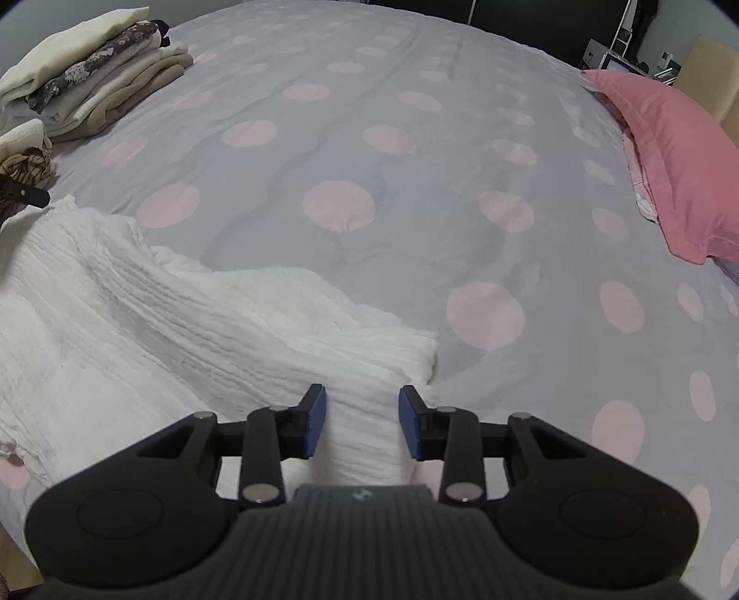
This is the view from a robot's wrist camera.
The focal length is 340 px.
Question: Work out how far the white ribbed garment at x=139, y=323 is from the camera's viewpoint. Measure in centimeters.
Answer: 17.4cm.

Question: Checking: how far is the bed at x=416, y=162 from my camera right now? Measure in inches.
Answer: 14.2in.

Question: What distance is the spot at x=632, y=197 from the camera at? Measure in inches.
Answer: 15.8in.

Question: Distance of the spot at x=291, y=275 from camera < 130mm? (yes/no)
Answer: No.

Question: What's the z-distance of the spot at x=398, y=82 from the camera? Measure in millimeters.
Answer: 478mm.

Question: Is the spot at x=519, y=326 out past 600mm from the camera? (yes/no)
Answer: No.

